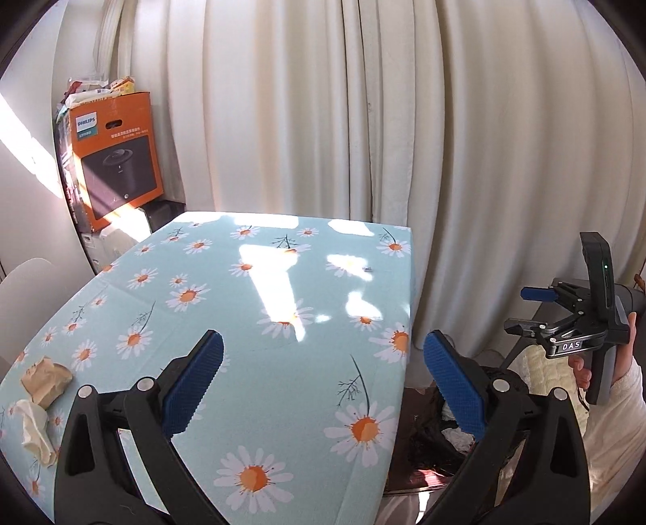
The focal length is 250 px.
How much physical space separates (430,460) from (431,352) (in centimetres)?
43.1

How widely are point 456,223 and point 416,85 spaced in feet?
1.480

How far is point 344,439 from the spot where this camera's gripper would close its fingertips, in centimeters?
11.2

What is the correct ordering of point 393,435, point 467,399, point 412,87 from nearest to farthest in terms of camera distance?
point 467,399, point 393,435, point 412,87

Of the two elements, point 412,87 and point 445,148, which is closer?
point 412,87

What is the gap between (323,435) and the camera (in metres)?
0.166

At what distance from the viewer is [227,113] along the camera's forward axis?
0.745 m

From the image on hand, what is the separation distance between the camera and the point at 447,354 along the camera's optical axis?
0.087 metres

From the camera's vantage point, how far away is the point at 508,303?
2.657 feet

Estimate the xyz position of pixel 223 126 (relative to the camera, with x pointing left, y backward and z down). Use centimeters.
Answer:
(36.9, -77.7, -50.8)

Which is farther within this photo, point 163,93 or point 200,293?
point 163,93

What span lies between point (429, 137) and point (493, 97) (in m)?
0.290

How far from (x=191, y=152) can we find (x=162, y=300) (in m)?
0.859

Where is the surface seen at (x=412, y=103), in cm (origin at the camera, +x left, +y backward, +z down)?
(-25.7, -57.1, -45.6)

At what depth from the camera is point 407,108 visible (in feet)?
1.898

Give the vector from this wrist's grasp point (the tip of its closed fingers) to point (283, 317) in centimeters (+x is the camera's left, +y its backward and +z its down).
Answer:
(4.5, -15.5, 2.9)

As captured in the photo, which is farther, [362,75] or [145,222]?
[145,222]

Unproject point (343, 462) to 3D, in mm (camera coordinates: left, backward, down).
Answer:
(-16, -144, 152)

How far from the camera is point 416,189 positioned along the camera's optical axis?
703 mm

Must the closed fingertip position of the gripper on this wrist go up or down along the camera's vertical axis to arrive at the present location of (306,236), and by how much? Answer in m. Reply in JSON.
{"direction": "up", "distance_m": 0.082}

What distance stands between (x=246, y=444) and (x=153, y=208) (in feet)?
4.067

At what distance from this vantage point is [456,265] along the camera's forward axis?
0.832m

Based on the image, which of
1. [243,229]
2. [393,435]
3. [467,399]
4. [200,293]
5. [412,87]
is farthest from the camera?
[412,87]

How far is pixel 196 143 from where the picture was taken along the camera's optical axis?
0.867 m

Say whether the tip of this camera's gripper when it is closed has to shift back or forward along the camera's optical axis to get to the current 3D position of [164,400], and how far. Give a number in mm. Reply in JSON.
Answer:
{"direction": "back", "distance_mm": 72}

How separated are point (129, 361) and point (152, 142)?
3.545 ft

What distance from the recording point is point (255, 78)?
2.161ft
